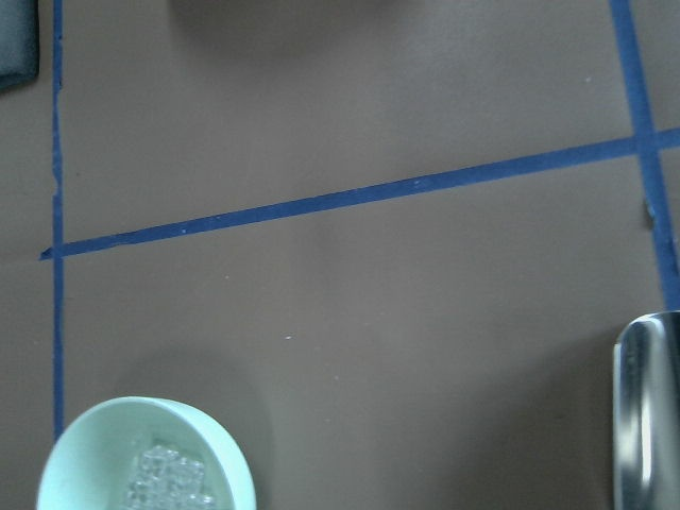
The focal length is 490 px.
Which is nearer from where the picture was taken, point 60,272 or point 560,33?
point 560,33

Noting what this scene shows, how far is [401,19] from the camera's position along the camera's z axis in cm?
31.1

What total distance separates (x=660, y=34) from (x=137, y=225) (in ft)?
1.142

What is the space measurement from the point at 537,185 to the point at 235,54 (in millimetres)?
222

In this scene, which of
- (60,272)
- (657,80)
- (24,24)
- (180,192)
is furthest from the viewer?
(24,24)

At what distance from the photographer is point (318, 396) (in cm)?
30.2

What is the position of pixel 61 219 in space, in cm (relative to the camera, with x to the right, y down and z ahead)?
(-21.7, -2.6, 38.0)

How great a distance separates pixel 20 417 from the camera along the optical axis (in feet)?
1.223

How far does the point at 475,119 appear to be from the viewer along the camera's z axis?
0.290 metres

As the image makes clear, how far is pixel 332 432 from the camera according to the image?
0.297m

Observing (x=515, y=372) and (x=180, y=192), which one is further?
(x=180, y=192)

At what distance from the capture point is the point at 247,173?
334 mm

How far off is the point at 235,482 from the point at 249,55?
10.90 inches

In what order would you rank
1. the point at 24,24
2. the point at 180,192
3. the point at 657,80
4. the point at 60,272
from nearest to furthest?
the point at 657,80, the point at 180,192, the point at 60,272, the point at 24,24

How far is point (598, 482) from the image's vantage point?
9.89 inches

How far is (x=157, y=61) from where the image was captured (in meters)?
0.367

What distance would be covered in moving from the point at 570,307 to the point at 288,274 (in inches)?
6.55

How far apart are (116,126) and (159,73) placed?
0.172 ft

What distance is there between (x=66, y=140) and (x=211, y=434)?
0.856 ft

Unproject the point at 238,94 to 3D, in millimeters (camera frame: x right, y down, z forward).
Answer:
(-72, -111, 342)

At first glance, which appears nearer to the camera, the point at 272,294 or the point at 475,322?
the point at 475,322

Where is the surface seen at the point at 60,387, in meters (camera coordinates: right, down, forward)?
(-0.209, 0.099, 0.364)

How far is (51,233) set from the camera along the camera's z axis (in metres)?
0.381
